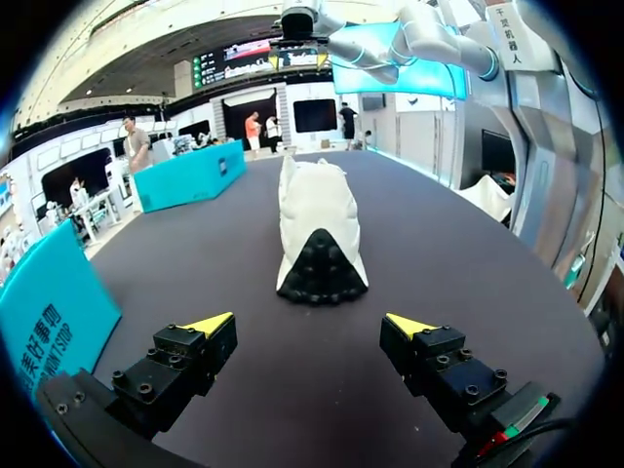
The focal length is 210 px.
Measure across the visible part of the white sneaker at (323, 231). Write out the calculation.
Actual size ≈ 12.4 cm
Opposite edges: (321, 304), (325, 161)
Size in the image = √((325 - 321)² + (304 - 161)²) = 143 px
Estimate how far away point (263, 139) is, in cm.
545.8
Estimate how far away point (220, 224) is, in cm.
37.1
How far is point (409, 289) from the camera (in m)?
0.194
